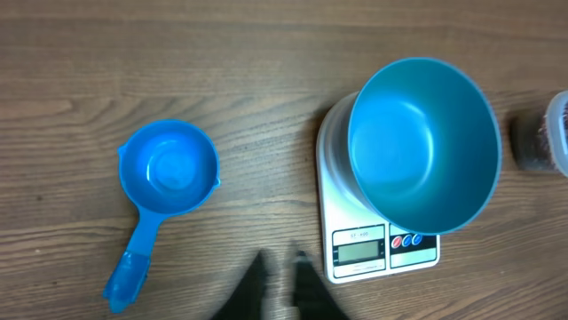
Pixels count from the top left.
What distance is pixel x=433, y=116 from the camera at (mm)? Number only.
331
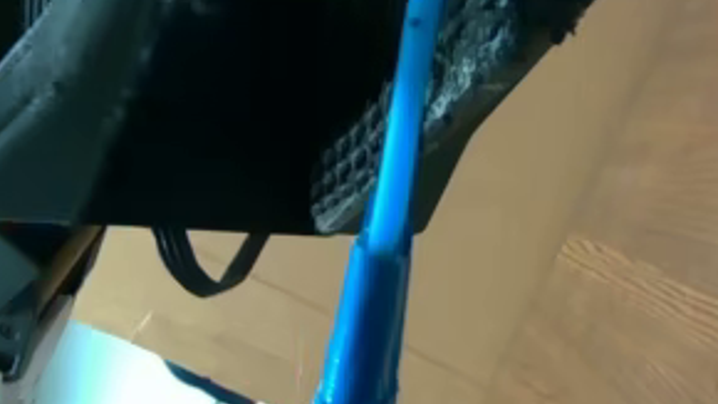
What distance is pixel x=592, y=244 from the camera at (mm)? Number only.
896
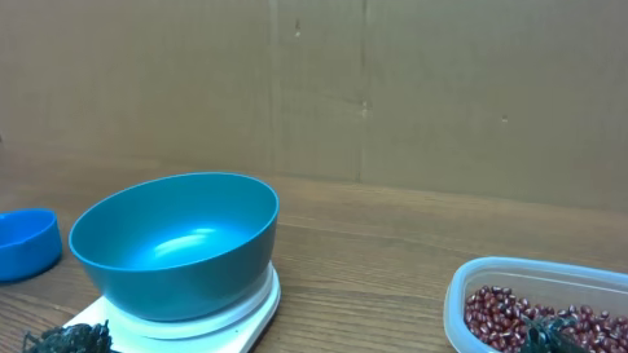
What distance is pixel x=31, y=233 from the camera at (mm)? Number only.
489
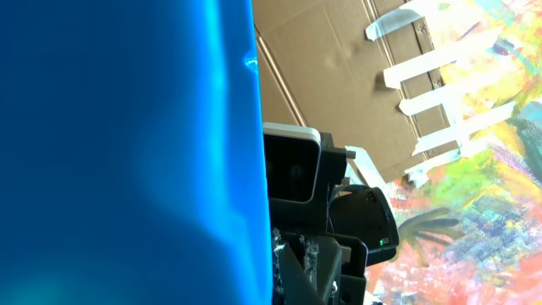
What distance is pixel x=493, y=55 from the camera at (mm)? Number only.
771
